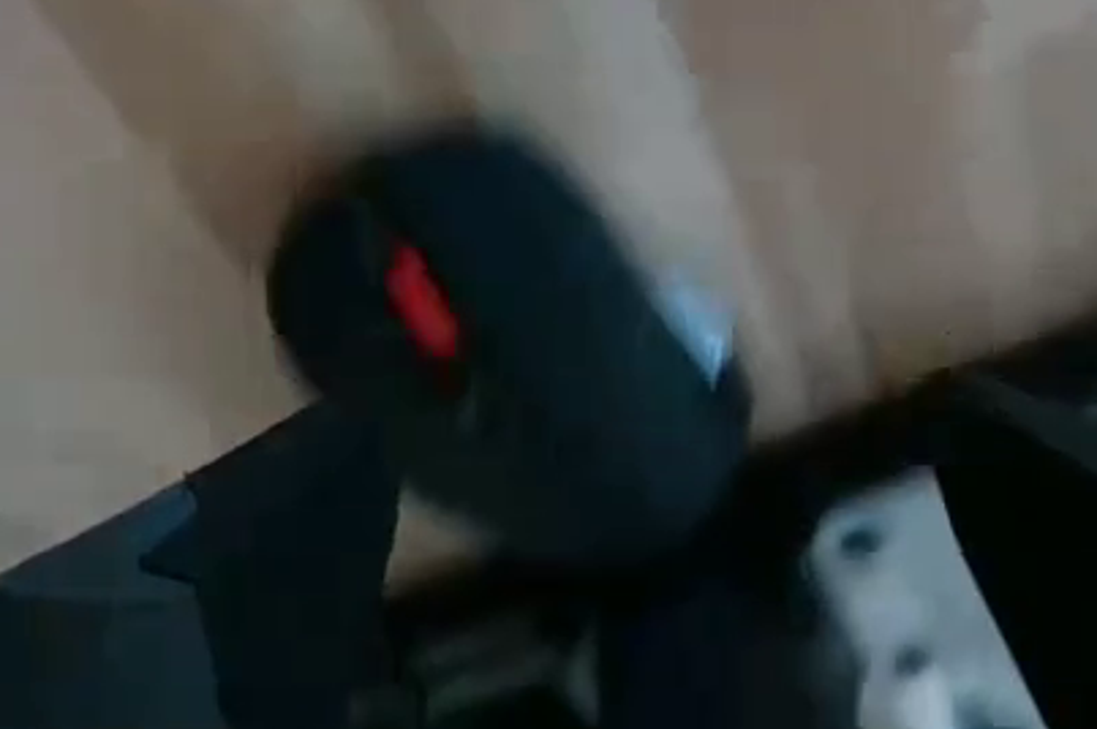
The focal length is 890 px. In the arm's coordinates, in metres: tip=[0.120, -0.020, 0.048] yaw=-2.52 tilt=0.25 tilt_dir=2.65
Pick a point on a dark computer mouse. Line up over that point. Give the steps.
Dark computer mouse: pixel (466, 308)
Spot straight below the gripper: (628, 189)
Error right in the picture ~ -0.028 m
Error up in the picture ~ -0.005 m
Picture right, in the arm's axes = (cos(yaw), sin(yaw)) = (cos(-2.52), sin(-2.52)) = (-0.813, -0.582)
Picture up, in the arm's axes = (-sin(yaw), cos(yaw)) = (0.582, -0.813)
Move = error right * picture right + error up * picture up = -0.028 * (-0.813, -0.582) + (-0.005) * (0.582, -0.813) = (0.020, 0.020) m
Goal = tip + move = (0.120, -0.020) + (0.020, 0.020) = (0.140, 0.000) m
Length of the move = sqrt(0.020**2 + 0.020**2) = 0.028 m
Lined up already (within 0.02 m)? 0.028 >= 0.02, so no
